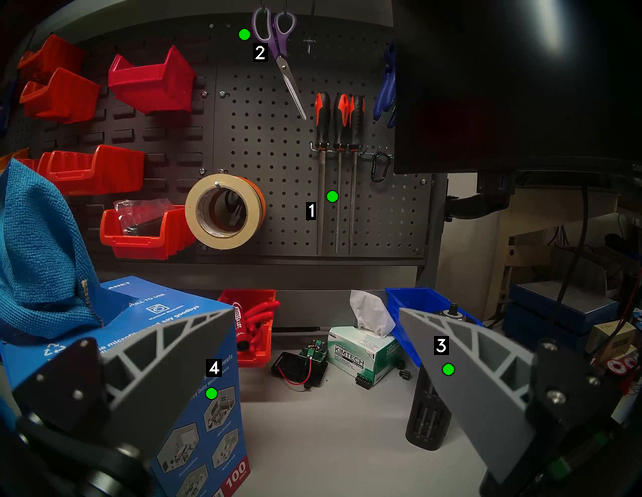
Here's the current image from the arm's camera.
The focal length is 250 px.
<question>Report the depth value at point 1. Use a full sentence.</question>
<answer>From the lens, point 1 is about 0.492m away.</answer>
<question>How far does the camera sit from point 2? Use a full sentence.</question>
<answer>From the viewpoint of this photo, point 2 is 0.422m away.</answer>
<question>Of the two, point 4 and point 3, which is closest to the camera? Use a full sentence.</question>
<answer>In the depth comparison of point 4 and point 3, the closer one is point 3.</answer>
